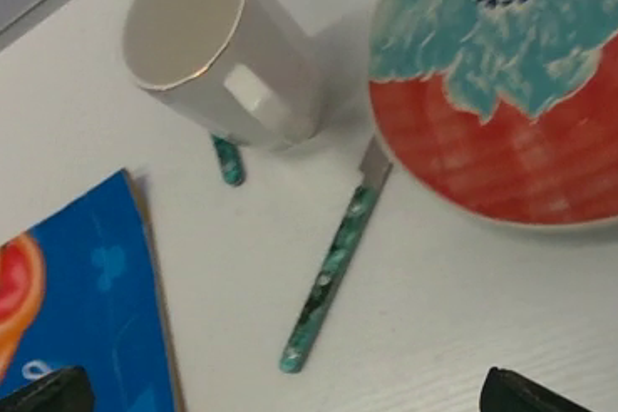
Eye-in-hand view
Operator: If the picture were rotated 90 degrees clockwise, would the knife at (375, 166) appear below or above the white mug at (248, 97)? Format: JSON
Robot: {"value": "below"}
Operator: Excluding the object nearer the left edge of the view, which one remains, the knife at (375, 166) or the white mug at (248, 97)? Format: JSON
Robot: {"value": "the knife"}
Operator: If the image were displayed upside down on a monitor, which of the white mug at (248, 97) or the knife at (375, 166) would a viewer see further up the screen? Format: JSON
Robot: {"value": "the knife"}
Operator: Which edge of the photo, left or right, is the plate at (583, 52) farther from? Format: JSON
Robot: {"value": "left"}
